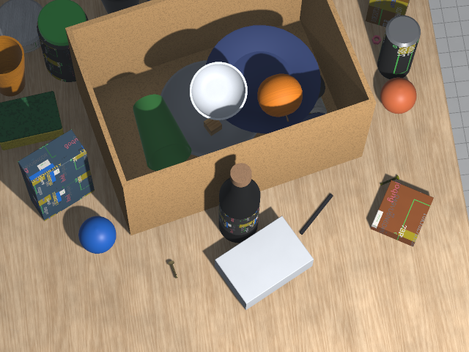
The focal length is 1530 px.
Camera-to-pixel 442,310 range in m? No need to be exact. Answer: From the lens, pixel 442,310 is about 2.3 m away.
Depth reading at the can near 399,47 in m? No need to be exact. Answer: Seen from the camera, the can near 399,47 lies at a depth of 2.3 m.
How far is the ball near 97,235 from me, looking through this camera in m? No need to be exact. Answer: The ball near 97,235 sits 2.3 m from the camera.
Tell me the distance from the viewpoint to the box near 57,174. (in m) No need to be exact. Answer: The estimated depth of the box near 57,174 from the camera is 2.2 m.
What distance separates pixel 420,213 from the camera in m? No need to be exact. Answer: Pixel 420,213 has a depth from the camera of 2.3 m.
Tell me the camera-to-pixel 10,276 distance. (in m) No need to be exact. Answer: Relative to the camera, pixel 10,276 sits at a depth of 2.3 m.
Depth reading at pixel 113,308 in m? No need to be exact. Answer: From where the picture was taken, pixel 113,308 is about 2.3 m away.
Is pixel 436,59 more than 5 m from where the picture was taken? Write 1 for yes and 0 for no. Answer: 0
